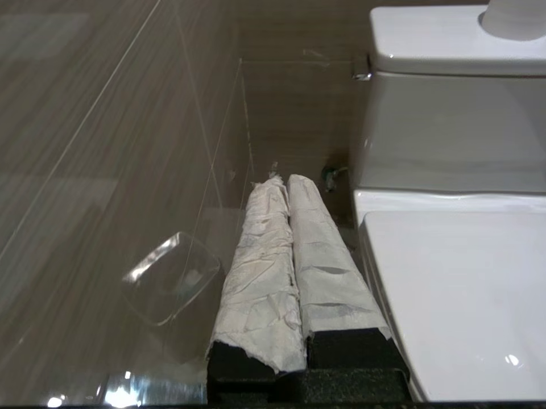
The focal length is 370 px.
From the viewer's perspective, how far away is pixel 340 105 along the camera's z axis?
948 mm

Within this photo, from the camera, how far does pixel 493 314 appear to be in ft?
2.05

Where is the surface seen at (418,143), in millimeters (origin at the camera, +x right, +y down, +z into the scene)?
(265, -111, 696)

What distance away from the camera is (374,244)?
72.6 cm

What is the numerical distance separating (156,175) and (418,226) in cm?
52.9

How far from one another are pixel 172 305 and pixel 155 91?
27.5cm

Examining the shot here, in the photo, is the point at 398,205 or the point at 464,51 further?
the point at 398,205

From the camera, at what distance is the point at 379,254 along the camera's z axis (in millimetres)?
711

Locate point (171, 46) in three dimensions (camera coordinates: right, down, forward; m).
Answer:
(-0.126, -0.196, 0.454)

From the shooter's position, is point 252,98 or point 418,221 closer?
point 418,221

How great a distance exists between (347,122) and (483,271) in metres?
0.48

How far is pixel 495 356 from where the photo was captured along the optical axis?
0.58m

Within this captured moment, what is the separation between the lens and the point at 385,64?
0.58 metres

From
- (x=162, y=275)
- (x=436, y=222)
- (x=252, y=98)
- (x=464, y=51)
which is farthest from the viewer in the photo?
(x=252, y=98)

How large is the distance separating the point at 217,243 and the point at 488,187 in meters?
0.56

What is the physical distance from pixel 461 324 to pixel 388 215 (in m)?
0.23

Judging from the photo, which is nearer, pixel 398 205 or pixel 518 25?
pixel 518 25

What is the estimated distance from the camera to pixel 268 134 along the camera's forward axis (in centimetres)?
106.1

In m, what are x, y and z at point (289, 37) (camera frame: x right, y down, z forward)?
(0.036, -0.375, 0.838)

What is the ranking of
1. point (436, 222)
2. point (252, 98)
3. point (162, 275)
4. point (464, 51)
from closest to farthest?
point (162, 275) → point (464, 51) → point (436, 222) → point (252, 98)

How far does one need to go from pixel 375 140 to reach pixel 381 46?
16.8 cm

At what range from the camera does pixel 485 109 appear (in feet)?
2.08

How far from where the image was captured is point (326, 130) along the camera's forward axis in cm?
101.6
